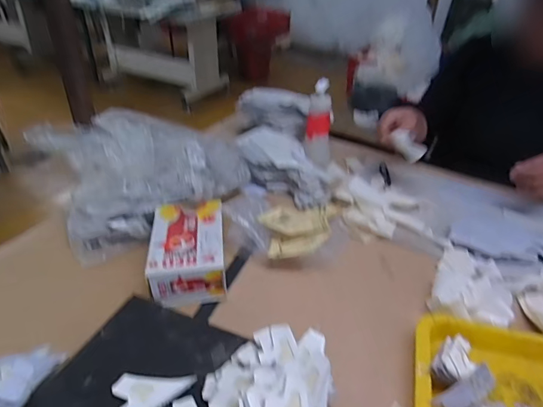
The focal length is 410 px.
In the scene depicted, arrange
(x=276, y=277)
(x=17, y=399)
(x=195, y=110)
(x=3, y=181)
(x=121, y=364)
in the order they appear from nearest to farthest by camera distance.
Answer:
(x=17, y=399), (x=121, y=364), (x=276, y=277), (x=3, y=181), (x=195, y=110)

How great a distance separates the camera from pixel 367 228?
725 mm

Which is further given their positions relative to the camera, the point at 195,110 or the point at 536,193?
the point at 195,110

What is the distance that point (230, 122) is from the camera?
1.097 meters

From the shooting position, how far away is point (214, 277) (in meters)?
0.595

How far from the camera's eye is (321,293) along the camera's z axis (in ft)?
2.054

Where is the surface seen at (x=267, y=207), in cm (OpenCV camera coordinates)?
(-0.6, 0.7, 75.7)

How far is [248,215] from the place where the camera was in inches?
27.54

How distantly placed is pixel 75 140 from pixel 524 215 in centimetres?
82.1

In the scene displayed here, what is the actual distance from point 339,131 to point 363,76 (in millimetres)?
377

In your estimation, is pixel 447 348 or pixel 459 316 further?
pixel 459 316

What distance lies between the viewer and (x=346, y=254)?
2.265 feet

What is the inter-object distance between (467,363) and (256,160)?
50.5 cm

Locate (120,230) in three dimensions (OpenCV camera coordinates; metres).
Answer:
(-0.241, 0.044, 0.681)

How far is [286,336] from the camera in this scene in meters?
0.486

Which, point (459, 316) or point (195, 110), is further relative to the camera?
point (195, 110)

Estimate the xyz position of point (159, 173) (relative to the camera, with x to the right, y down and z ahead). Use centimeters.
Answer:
(-18.4, -4.9, 69.8)

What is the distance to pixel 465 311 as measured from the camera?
1.861 feet

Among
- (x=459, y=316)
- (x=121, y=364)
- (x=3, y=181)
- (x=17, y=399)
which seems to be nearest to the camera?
(x=17, y=399)

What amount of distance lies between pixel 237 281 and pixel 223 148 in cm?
27.0

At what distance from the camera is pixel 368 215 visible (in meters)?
0.768

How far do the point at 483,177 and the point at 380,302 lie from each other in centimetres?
47.0

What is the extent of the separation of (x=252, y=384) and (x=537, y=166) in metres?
0.635
